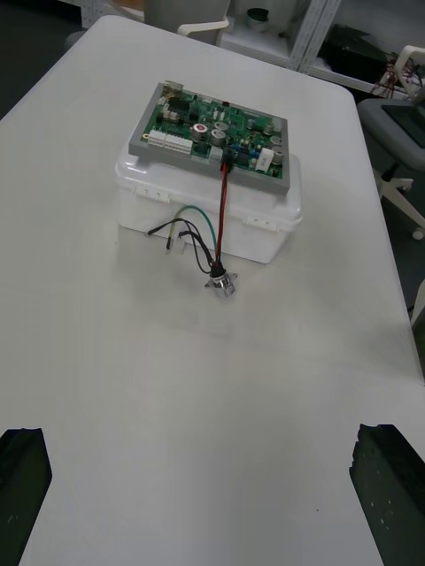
Give the 3D distance separating the plug near (227, 161) and the socket near (220, 285). Use inches. Leave out the unit. 6.0
how far away is the socket near (220, 285) from the camera in this shot
Use inches. Leave out the unit. 17.8
Please compute the straight-line distance between point (161, 297) and point (272, 28). Use inches. Leave out the unit. 109.7
Would you say the plug near (227, 161) or point (327, 64) is farther from the camera? point (327, 64)
Quick one: depth of point (77, 402), in inches? Leave out the unit. 14.2
how far away is point (106, 462) from point (77, 402)
Use inches. Leave out the unit. 2.6
From point (257, 338), how far is point (327, 64), in inches? Leave out the unit. 102.8
What's the camera depth reading for point (286, 117), in inches? Leave out the unit. 32.3
